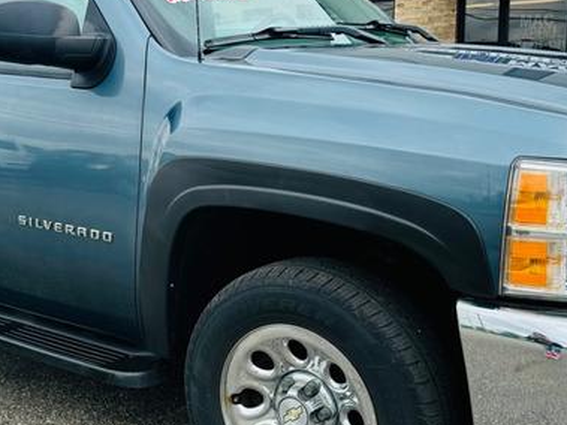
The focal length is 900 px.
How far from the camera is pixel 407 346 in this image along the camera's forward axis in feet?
7.45

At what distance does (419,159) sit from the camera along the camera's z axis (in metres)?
2.20

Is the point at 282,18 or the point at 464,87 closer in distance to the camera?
the point at 464,87

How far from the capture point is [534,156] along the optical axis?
6.89ft

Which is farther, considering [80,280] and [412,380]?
[80,280]

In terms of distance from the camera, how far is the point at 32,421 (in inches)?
131

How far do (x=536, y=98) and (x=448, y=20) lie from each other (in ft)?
40.0

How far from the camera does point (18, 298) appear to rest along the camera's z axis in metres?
3.22

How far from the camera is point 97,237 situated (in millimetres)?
2817

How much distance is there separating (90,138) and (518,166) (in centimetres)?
134

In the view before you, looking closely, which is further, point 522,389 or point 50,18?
point 50,18

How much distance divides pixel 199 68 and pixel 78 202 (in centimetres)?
60

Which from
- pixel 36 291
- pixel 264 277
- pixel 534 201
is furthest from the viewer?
pixel 36 291

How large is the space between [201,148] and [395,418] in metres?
0.90

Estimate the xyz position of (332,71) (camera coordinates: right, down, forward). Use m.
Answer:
(0.14, -0.40, 2.54)

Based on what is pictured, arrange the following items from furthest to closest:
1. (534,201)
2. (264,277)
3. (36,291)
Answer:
(36,291)
(264,277)
(534,201)

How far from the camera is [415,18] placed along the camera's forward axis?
1424 centimetres

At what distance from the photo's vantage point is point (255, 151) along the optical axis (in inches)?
96.0

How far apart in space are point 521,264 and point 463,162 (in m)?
0.27

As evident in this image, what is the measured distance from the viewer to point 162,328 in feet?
9.13

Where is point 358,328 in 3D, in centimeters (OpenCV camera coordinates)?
(19, 29, 230)

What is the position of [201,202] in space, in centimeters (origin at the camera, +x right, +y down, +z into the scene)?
(-23, -3, 252)

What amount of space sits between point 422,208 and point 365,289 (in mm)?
299
